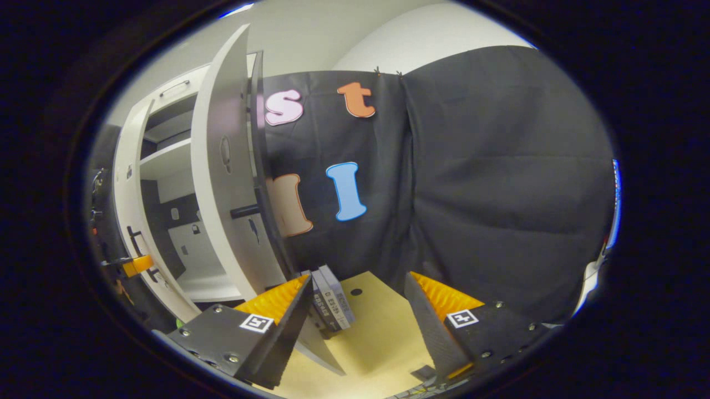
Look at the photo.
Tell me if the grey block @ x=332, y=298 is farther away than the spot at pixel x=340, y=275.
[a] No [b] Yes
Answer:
a
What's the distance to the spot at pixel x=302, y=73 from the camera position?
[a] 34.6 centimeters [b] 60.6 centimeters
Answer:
b
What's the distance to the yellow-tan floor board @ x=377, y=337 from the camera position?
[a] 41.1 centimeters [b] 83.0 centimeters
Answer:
a
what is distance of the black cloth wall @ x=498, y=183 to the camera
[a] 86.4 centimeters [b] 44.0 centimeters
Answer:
b
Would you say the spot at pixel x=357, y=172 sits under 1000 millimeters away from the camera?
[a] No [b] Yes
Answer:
b
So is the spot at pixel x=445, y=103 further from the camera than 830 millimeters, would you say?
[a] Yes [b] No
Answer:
b
